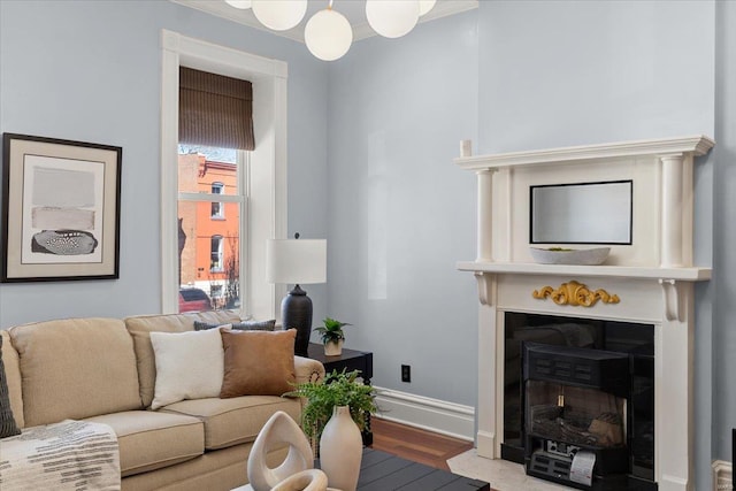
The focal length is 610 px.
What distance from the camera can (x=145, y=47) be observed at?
3773 mm

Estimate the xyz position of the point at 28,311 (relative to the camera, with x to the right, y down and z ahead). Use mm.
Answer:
(-1834, 354, 3283)

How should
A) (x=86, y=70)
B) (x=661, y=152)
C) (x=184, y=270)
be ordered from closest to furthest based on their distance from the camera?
(x=661, y=152) → (x=86, y=70) → (x=184, y=270)

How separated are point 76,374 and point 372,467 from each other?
1.49 metres

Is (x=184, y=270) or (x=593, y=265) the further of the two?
(x=184, y=270)

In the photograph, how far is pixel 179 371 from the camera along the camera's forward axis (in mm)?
3137

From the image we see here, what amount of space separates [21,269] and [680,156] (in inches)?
134

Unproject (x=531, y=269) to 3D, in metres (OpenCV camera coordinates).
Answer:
(0.90, 0.13, 3.33)

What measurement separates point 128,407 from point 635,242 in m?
2.71

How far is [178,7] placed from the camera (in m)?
3.94

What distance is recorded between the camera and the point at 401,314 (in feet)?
14.7

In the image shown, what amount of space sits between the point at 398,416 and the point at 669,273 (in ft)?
7.58

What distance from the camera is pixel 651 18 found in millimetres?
3135

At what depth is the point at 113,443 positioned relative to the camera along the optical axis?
2504mm

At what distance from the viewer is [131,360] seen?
3127 mm

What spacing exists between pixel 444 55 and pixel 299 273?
5.97 feet

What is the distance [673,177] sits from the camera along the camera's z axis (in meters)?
2.92

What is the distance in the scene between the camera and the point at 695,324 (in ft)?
9.88

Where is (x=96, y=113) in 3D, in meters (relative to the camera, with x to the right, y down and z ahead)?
(-1.59, -0.77, 3.55)

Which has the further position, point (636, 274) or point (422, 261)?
point (422, 261)

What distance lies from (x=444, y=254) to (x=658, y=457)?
1.79m

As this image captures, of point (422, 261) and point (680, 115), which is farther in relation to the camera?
point (422, 261)

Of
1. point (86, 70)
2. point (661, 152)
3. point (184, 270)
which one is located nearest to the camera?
point (661, 152)
